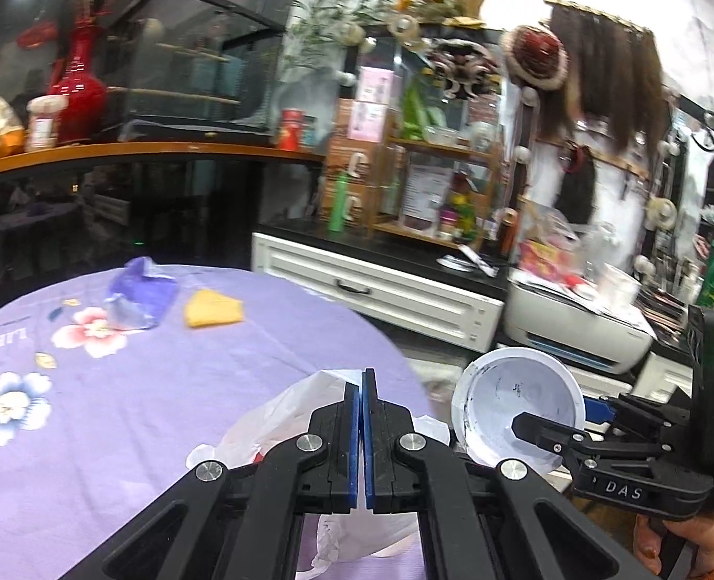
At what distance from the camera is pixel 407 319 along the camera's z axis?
0.843 metres

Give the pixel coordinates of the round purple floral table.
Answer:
(71, 417)

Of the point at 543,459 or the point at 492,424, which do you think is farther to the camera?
the point at 492,424

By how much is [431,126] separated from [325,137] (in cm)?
42.9

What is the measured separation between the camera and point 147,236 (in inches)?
54.70

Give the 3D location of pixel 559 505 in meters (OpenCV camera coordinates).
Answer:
(0.045, 0.047, 0.048)

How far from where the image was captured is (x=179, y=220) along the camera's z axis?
57.41 inches

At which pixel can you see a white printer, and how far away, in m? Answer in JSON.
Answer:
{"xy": [569, 322], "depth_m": 0.617}

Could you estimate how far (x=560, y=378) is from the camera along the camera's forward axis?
0.170 meters

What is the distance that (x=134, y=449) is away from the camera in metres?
0.216

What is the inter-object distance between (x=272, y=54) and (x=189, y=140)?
690 mm

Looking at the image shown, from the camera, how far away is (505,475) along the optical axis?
0.061 meters

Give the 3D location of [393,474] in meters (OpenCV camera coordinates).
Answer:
(0.009, 0.045, 0.069)

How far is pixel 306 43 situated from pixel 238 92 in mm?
388

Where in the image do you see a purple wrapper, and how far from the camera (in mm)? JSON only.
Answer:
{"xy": [141, 296], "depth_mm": 436}

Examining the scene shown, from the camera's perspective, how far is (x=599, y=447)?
117mm

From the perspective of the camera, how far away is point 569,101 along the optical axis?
29.70 inches

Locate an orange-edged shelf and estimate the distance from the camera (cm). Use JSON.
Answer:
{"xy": [124, 152], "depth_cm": 52.7}

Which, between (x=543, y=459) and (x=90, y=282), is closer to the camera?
(x=543, y=459)

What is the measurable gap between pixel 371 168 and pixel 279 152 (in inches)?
12.52

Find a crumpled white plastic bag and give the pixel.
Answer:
[280, 422]

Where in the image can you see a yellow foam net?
[212,307]

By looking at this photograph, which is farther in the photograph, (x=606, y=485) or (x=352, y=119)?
(x=352, y=119)
